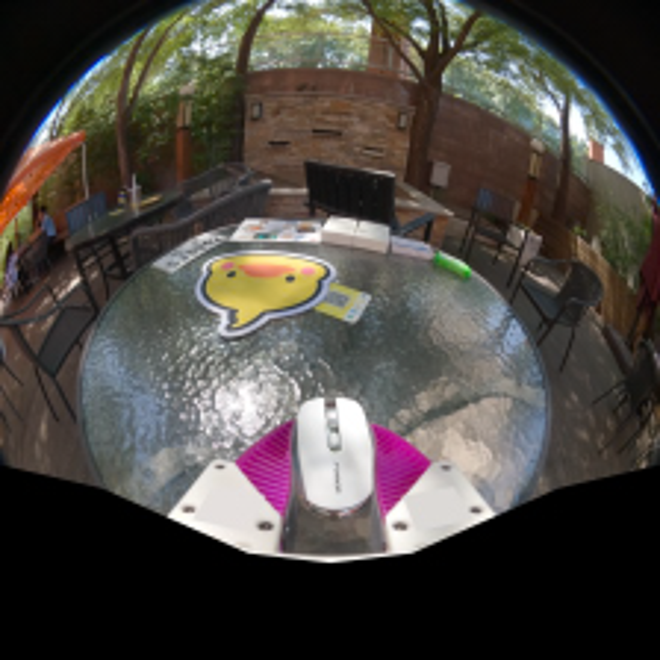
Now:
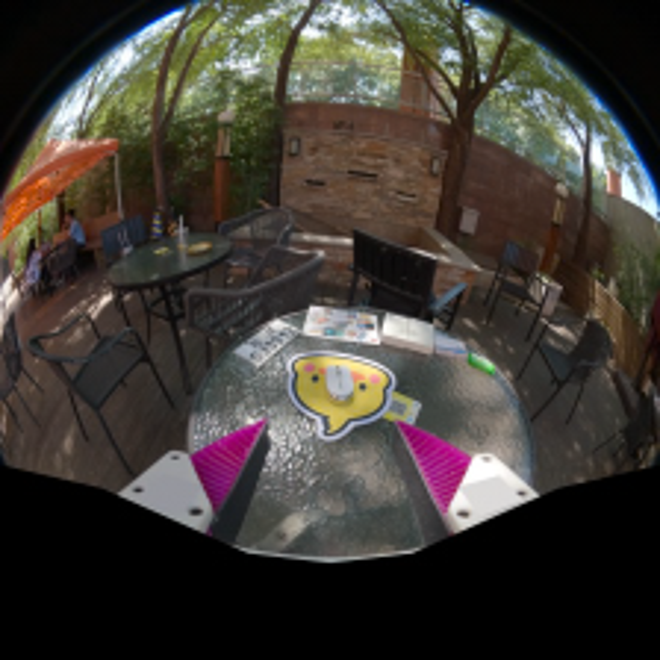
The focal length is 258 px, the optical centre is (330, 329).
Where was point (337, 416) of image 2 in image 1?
[249, 309]
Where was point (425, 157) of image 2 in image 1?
[392, 113]
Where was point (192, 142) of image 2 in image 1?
[155, 119]
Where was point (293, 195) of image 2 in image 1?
[256, 158]
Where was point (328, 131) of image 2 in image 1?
[290, 93]
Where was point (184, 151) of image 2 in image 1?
[147, 129]
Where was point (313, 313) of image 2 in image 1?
[247, 225]
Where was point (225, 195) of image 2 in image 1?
[187, 164]
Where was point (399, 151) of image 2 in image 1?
[364, 108]
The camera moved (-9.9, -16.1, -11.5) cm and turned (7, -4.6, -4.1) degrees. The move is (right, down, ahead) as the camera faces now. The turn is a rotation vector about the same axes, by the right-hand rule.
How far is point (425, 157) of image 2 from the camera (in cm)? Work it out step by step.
In image 1: (392, 113)
Lens distortion: too large to triangulate
Estimated depth ≈ 319.6 cm
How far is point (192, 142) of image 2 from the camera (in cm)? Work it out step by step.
In image 1: (155, 119)
Lens distortion: too large to triangulate
Estimated depth ≈ 273.4 cm
